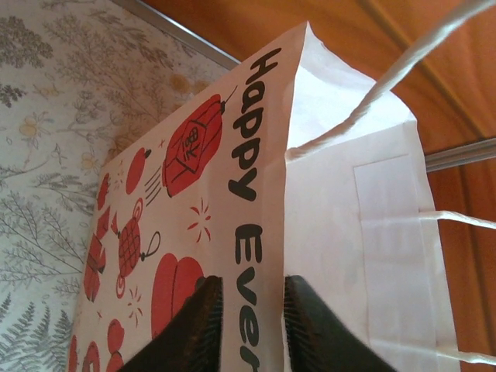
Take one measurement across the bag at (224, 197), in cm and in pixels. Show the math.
True span ≈ 27.5 cm
Endpoints: (98, 198), (431, 197)
Span in the image = √((431 − 98)² + (198 − 197)²) = 333 px
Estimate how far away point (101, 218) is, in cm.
26.6
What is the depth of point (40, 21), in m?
0.303
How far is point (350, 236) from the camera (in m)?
0.234
